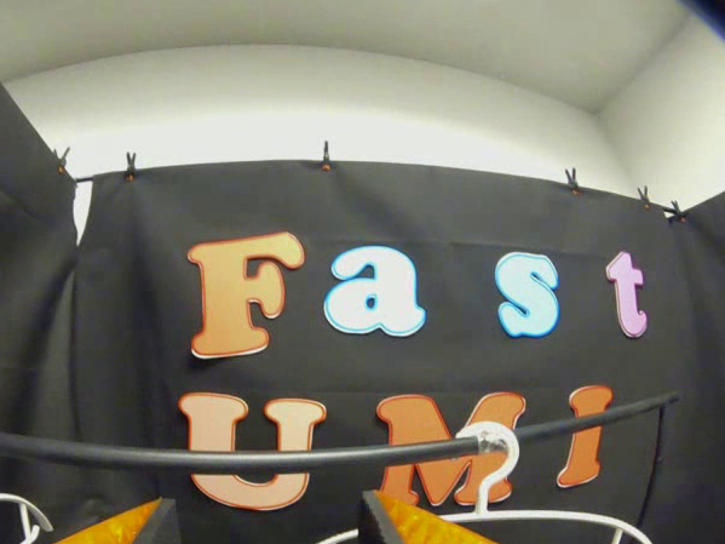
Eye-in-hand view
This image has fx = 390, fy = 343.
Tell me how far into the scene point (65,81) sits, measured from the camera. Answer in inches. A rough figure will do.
49in

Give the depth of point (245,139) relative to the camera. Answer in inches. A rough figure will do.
48in

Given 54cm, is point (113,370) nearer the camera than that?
no

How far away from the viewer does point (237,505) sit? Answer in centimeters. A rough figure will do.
73cm

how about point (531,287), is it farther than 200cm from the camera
no

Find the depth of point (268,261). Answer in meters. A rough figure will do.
0.97m

